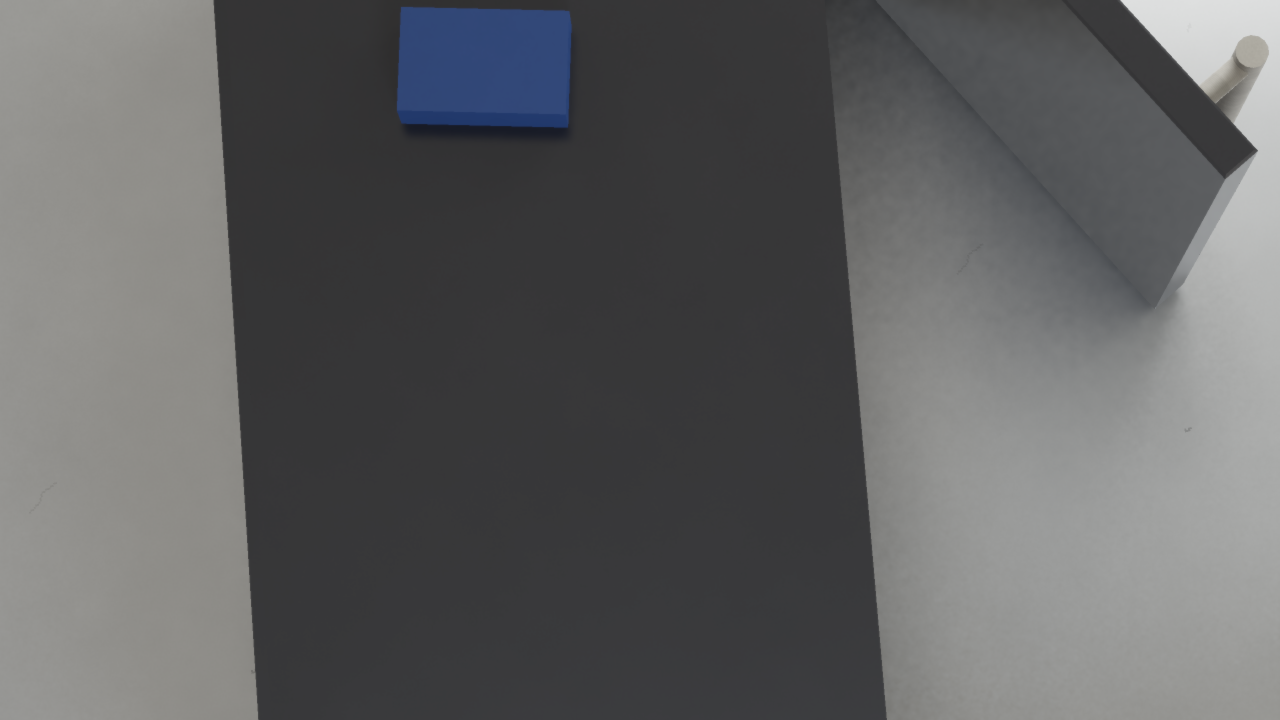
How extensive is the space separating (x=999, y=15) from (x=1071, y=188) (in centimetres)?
12.0

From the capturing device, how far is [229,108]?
135.9 centimetres

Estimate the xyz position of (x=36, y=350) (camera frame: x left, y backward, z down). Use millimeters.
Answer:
(224, -1588, -4)

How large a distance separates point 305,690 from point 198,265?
304mm

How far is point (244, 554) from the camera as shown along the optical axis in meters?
1.57

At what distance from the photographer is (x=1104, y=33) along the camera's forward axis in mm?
1356

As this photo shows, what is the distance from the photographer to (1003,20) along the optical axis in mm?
1448

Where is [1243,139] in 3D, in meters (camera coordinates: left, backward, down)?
(-0.190, -1.350, -0.069)

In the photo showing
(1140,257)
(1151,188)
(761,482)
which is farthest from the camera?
(1140,257)

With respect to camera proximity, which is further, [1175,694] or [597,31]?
[1175,694]

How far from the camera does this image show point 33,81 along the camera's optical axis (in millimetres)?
1605

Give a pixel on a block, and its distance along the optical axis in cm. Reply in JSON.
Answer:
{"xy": [484, 67], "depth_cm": 134.0}

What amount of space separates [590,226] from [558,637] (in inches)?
5.13

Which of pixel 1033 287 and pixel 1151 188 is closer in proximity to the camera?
pixel 1151 188

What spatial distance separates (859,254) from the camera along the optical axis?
1587 mm

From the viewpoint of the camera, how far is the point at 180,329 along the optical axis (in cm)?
158.9

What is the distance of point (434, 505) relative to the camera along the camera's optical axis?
4.385 feet

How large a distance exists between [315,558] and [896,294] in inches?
12.95
